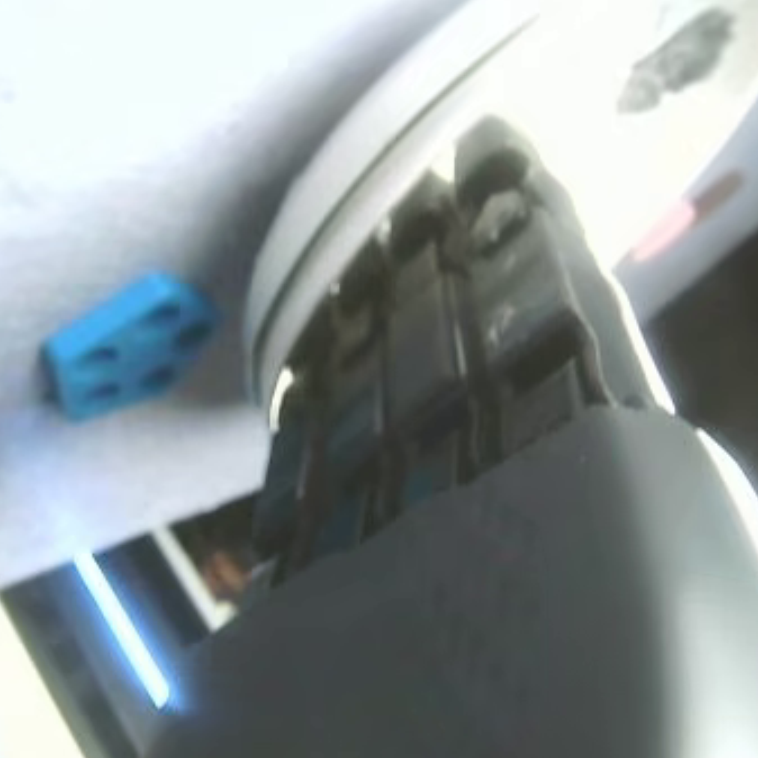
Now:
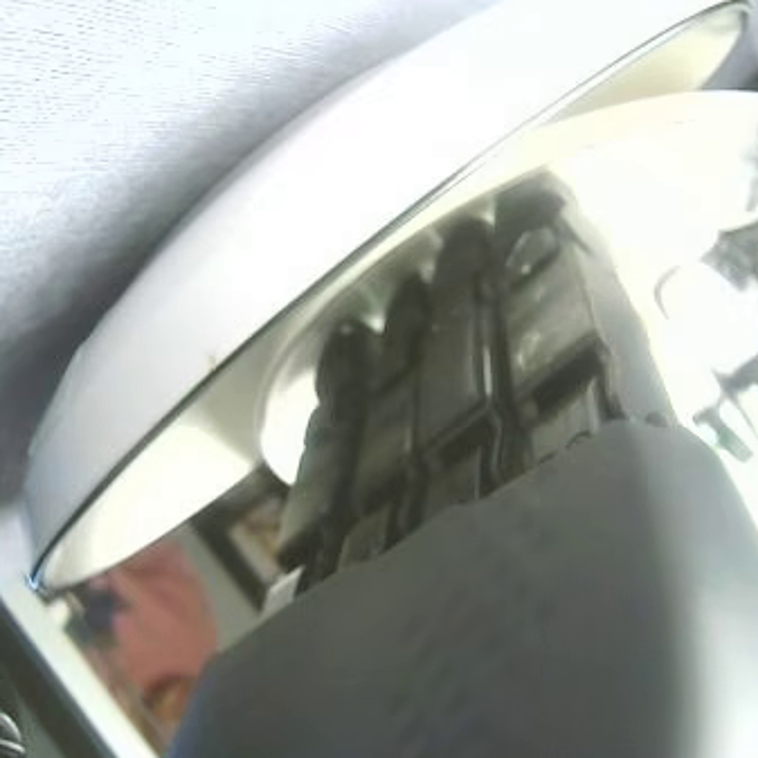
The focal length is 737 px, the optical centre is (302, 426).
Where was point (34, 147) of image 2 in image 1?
[287, 20]
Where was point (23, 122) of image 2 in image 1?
[284, 0]
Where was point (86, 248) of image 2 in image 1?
[303, 114]
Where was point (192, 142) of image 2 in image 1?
[374, 38]
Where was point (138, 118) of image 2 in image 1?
[345, 9]
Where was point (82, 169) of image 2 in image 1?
[309, 44]
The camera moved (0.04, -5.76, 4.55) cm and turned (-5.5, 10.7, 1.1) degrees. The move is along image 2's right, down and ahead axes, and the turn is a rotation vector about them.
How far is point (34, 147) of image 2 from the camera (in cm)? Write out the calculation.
Match in image 1: (287, 20)
Lens distortion: small
With the camera's turn undone = (287, 20) rotated by (5.5, -10.7, -1.1) degrees = (132, -87)
Shift in y = -87 - 147 = -234 px
Pixels from centre = -87 - 426 = -513 px
Depth = (focal length * move down - pixels from centre * move ahead) / shift = (737 * (-5.76) - (-513) * 4.55) / (-234) = (-4245.12 - (-2334.15)) / (-234) = -1910.97 / (-234) = 8.2 cm
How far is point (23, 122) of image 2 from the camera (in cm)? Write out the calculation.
Match in image 1: (284, 0)
Lens distortion: small
With the camera's turn undone = (284, 0) rotated by (5.5, -10.7, -1.1) degrees = (128, -111)
Shift in y = -111 - 122 = -233 px
Pixels from centre = -111 - 426 = -537 px
Depth = (focal length * move down - pixels from centre * move ahead) / shift = (737 * (-5.76) - (-537) * 4.55) / (-233) = (-4245.12 - (-2443.35)) / (-233) = -1801.77 / (-233) = 7.7 cm
